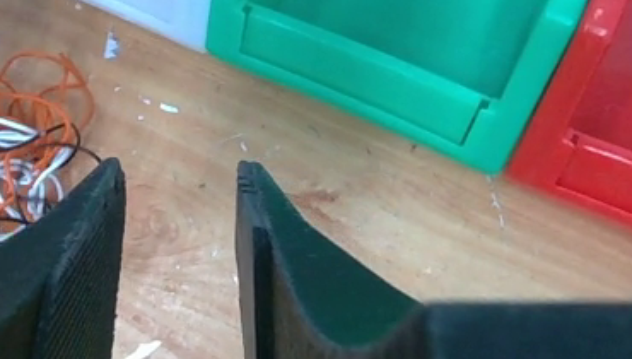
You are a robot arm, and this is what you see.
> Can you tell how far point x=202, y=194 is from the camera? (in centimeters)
30.9 centimeters
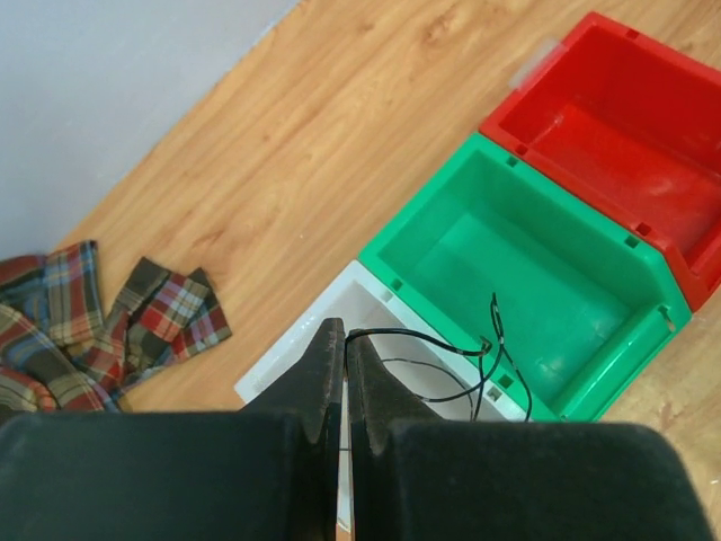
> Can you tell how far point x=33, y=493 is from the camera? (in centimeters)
3.0 centimeters
